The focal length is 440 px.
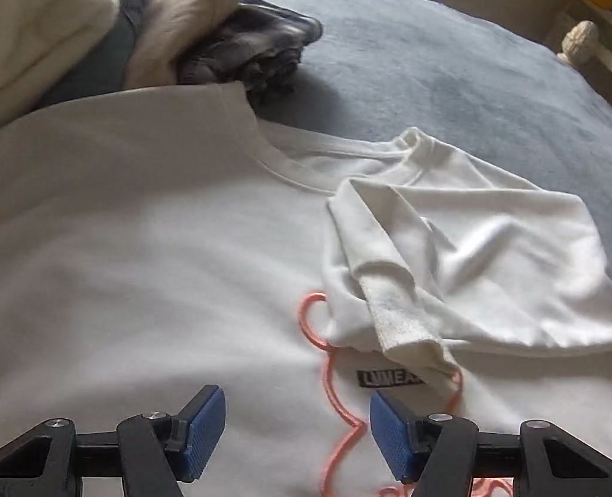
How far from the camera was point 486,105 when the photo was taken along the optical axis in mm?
534

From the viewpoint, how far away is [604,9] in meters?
1.203

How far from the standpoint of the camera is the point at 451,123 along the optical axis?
0.468 meters

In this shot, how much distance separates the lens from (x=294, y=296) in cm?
25.6

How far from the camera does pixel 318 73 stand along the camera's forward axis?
1.480 ft

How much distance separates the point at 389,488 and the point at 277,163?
0.233 meters

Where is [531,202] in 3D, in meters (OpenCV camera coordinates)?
(0.216, -0.049, 0.388)

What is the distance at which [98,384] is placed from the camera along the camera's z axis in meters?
0.194

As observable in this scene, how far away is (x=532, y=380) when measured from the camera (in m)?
0.281

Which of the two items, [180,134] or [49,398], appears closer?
[49,398]

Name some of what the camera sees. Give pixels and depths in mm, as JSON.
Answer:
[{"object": "grey-blue bed", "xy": [444, 93], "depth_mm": 514}, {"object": "white T-shirt", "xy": [106, 258], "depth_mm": 241}]

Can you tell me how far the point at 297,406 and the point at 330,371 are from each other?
2.8 cm

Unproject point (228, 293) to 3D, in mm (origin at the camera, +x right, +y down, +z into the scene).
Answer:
(-44, 25, 246)

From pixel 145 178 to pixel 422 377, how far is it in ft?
0.706

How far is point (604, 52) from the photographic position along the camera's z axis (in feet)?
4.013

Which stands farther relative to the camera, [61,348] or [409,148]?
[409,148]

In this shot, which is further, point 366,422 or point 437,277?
point 437,277

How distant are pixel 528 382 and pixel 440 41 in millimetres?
566
